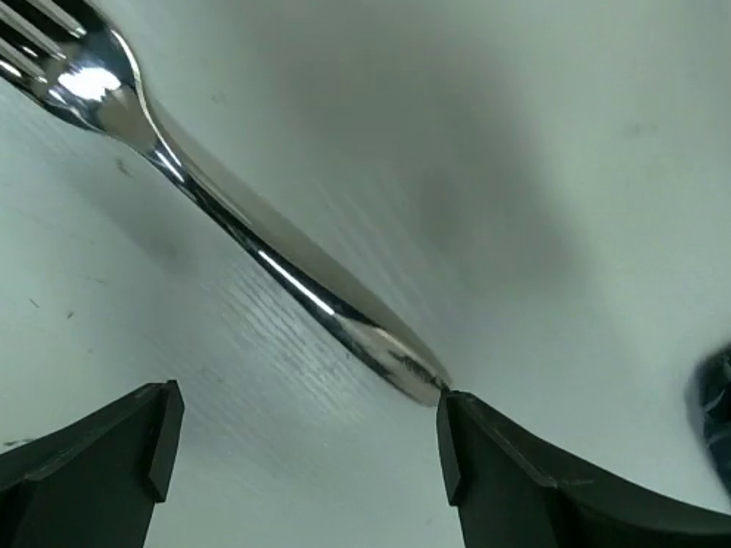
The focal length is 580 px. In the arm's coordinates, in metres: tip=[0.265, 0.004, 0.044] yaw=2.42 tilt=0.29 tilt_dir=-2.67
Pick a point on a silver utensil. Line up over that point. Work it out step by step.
Silver utensil: pixel (58, 50)
Going straight down, the gripper lands at: (296, 322)
Offset right in the picture ≈ -0.052 m
Offset up in the picture ≈ 0.078 m
Picture right, in the arm's axes = (cos(yaw), sin(yaw)) = (cos(2.42), sin(2.42)) = (-0.751, 0.661)
Picture up, in the arm's axes = (-sin(yaw), cos(yaw)) = (-0.661, -0.751)
Move = offset right · picture right + offset up · picture up = -0.052 · (-0.751, 0.661) + 0.078 · (-0.661, -0.751) = (-0.013, -0.093) m
New position = tip + move = (0.265, 0.004) + (-0.013, -0.093) = (0.252, -0.089) m
Length of the move = √((-0.013)² + (-0.093)²) = 0.094 m
Lined up before moving (within 0.02 m)? 0.094 ≥ 0.02, so no
